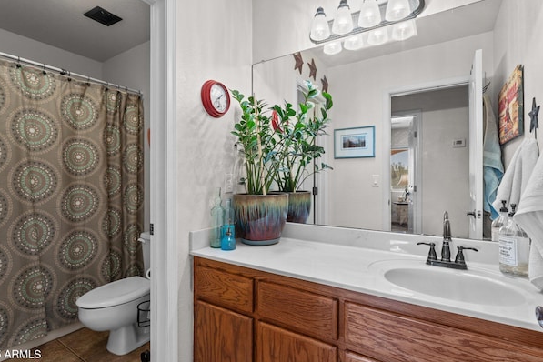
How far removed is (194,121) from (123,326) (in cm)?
147

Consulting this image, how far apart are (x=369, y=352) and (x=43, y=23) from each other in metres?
3.12

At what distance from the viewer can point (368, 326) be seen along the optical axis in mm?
970

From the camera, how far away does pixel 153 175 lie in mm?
1375

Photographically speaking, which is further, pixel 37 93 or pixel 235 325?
pixel 37 93

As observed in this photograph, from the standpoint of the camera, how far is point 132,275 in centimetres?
253

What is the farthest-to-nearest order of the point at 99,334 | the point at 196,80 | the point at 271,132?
the point at 99,334 > the point at 271,132 > the point at 196,80

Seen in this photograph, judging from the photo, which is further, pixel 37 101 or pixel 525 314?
pixel 37 101

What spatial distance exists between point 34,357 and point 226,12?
254cm

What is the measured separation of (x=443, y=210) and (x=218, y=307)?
1.18 metres

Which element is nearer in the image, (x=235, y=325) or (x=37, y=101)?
(x=235, y=325)

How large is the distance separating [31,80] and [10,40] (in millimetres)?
830

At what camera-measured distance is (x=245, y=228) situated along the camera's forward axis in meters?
1.59

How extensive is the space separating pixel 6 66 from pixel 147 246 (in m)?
1.54

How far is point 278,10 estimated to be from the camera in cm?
182

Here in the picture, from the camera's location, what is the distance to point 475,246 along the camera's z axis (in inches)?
49.9

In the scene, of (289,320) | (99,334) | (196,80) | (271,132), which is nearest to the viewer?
(289,320)

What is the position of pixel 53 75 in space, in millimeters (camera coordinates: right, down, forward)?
(-1642, -790, 2088)

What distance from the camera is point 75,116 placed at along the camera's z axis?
2218mm

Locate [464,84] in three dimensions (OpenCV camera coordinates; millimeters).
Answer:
(899, -453, 1333)

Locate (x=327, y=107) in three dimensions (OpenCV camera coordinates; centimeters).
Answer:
(33, -43, 166)

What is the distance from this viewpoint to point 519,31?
1183mm

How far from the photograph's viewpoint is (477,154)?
130 cm
